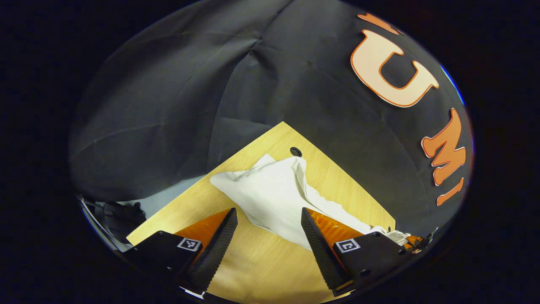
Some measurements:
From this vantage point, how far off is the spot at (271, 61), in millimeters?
I'd estimate 363 millimeters.
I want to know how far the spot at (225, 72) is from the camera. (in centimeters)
Close to 36.0 centimeters.
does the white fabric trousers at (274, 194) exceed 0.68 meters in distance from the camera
No.
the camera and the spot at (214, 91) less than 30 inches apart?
Yes.
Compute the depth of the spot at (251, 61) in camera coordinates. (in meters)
Roughly 0.361 meters.
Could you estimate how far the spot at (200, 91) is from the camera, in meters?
About 0.369 meters.
